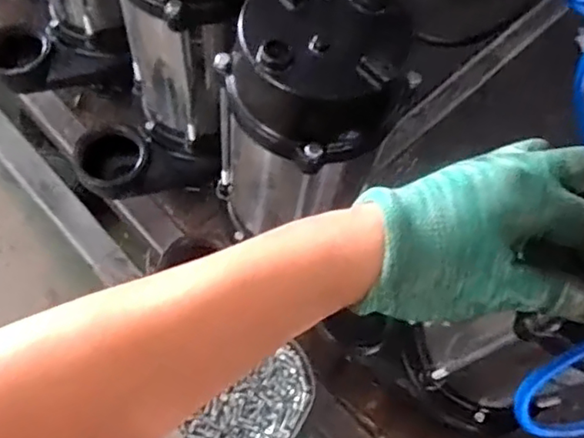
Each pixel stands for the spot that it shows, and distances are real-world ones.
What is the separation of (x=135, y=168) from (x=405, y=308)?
0.390 metres

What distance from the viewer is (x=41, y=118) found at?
735 millimetres

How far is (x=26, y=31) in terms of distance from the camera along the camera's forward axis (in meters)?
0.652

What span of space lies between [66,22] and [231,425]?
1.551 feet

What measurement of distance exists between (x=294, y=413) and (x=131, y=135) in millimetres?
323

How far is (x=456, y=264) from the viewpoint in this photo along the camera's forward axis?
286 mm

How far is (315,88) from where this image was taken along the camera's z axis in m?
0.376

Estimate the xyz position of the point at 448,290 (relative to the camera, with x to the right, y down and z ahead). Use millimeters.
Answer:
(73, 34, 291)

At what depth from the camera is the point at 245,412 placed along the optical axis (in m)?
0.593

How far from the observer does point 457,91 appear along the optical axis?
2.758 feet

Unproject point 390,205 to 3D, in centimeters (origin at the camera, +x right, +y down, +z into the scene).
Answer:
(4.7, -0.7, 29.6)

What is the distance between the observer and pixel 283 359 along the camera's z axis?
0.612 metres

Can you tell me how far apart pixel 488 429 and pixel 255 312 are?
424 millimetres

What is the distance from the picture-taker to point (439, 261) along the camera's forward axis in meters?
0.285

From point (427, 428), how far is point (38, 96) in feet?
1.938

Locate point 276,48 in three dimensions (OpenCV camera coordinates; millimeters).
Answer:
(-10, -105, 367)

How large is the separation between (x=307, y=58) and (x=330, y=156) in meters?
0.068

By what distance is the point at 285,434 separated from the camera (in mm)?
585
